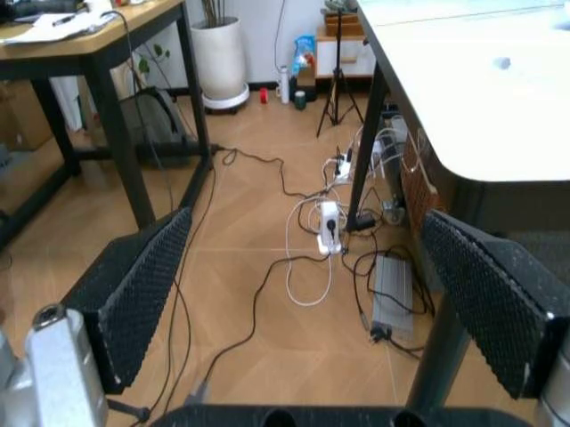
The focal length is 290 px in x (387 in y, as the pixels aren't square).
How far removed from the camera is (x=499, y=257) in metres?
0.088

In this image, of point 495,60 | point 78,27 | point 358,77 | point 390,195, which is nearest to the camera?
point 495,60

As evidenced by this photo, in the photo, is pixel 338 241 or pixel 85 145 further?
pixel 85 145

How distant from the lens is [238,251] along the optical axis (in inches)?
51.70

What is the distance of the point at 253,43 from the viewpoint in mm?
2411

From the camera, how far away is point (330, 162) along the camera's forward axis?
1.727 metres

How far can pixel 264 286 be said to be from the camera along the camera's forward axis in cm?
117.8

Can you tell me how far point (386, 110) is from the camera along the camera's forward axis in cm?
182.9

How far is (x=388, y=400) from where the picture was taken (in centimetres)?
87.2

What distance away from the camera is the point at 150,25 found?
108.4cm

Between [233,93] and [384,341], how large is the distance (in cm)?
176.8

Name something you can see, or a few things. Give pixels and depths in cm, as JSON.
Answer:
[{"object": "power strip", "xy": [329, 221], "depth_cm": 120.2}]

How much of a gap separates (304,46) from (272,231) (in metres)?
1.394

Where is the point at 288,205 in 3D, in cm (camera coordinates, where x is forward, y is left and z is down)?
(150.1, -2.3, -3.3)

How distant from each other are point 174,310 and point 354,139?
52.70 inches

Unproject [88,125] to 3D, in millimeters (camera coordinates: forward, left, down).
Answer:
(1963, 1337, -455)

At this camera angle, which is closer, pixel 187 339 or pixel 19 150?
pixel 187 339

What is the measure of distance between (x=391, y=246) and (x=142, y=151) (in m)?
1.473
